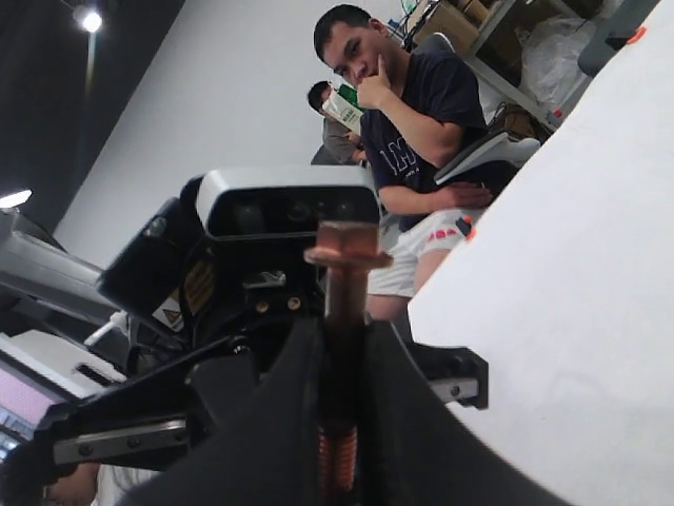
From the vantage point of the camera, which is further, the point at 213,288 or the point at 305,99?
the point at 305,99

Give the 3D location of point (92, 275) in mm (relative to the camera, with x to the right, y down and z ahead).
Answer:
(-198, 35, 408)

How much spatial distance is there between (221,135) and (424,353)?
363.1cm

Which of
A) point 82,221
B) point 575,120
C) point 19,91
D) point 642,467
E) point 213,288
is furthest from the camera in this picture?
point 82,221

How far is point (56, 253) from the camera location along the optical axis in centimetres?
42.0

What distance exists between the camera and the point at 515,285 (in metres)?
0.494

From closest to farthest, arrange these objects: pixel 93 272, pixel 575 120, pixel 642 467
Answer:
pixel 642 467, pixel 93 272, pixel 575 120

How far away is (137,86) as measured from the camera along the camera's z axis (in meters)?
3.626

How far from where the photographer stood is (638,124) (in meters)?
0.471

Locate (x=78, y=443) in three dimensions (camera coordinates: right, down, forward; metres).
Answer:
(-0.067, 0.053, 0.130)

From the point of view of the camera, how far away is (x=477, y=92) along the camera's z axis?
135.3 cm

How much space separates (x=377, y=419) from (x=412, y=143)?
1.260 m

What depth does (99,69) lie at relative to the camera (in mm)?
3551

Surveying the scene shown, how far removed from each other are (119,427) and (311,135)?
11.460 ft

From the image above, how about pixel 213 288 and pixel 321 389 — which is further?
pixel 213 288

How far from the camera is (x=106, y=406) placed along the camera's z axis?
5.35 inches

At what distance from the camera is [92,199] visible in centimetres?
379.2

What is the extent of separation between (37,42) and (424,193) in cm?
306.7

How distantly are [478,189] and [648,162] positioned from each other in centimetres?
93.8

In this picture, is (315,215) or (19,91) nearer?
(315,215)

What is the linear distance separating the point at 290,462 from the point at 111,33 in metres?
4.017

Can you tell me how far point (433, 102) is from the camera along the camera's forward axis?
1.350 metres

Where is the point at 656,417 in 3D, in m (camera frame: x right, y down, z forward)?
(0.166, 0.099, 0.275)
